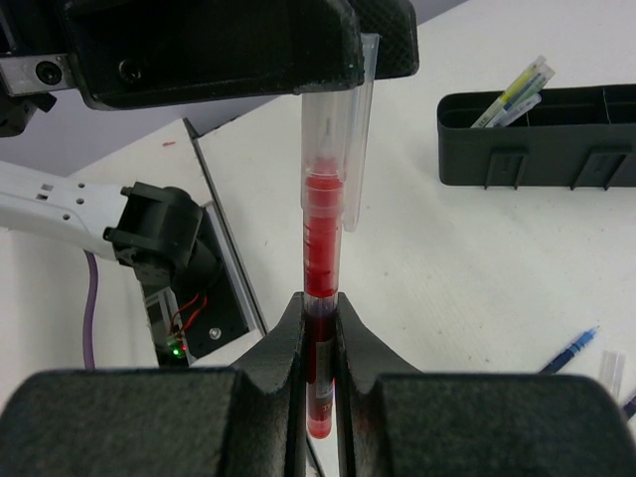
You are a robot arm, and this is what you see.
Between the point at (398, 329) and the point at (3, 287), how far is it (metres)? 0.565
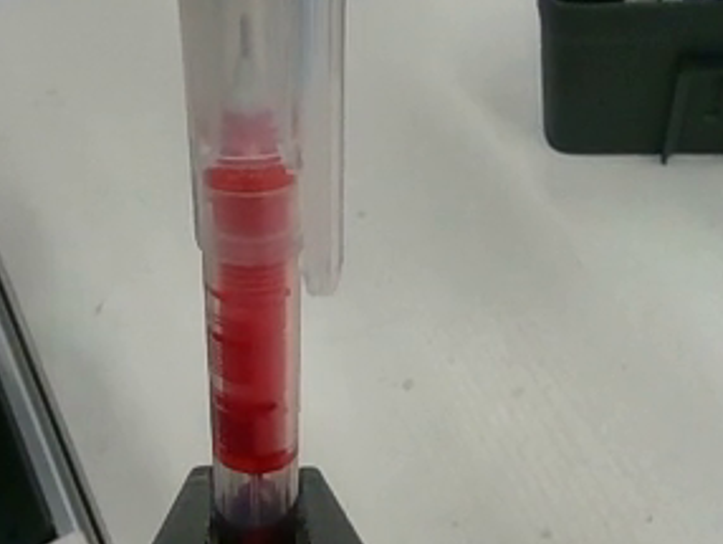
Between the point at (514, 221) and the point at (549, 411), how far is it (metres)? 0.095
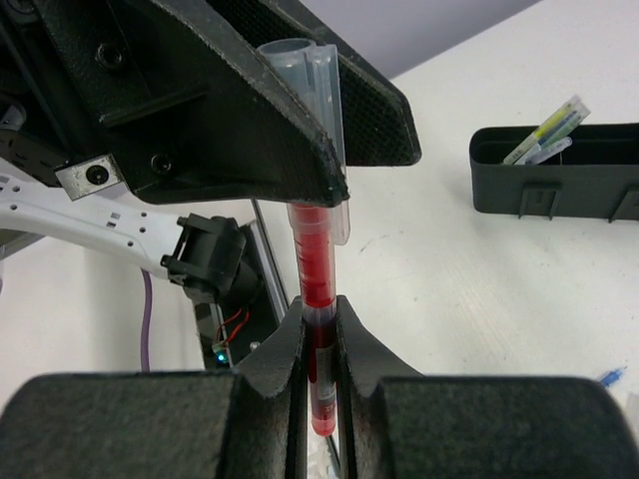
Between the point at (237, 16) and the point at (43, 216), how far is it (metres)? 0.377
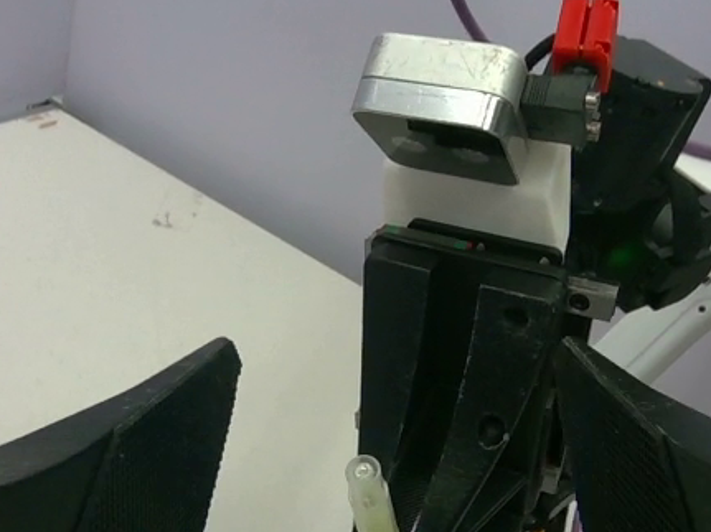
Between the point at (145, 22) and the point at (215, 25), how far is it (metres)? 0.108
